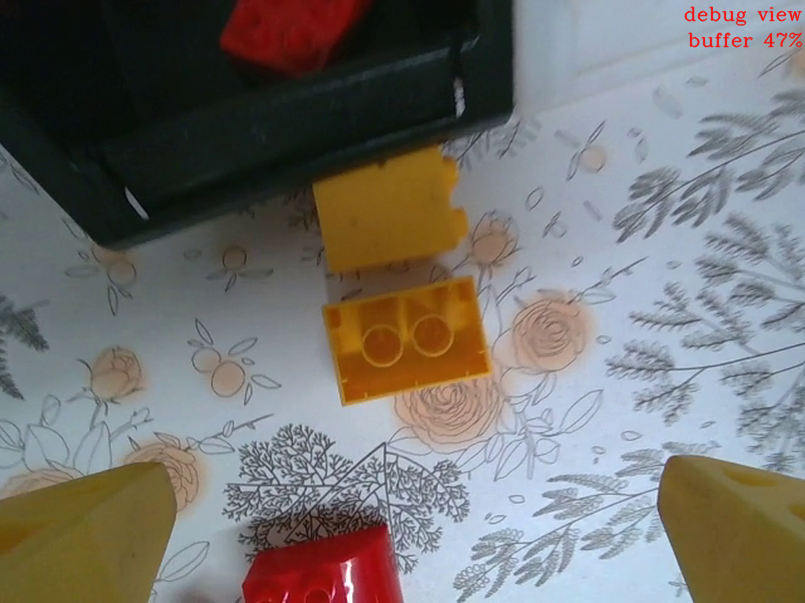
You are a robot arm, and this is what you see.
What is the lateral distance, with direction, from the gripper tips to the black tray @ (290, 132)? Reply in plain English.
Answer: I need to move sideways to line up with the black tray @ (290, 132), and the move is 1.3 inches left.
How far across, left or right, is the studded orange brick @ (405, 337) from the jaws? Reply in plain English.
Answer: The lateral offset of the studded orange brick @ (405, 337) from the gripper fingertips is 0.1 inches left.
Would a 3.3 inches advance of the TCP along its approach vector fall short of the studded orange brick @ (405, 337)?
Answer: no
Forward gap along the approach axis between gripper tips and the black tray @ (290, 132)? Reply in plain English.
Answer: Only counting the approach direction, the black tray @ (290, 132) is forward of the fingertip plane by 2.5 inches.
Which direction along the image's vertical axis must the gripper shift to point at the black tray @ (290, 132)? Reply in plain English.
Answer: In my own camera frame, to point at the black tray @ (290, 132) I have to go up.
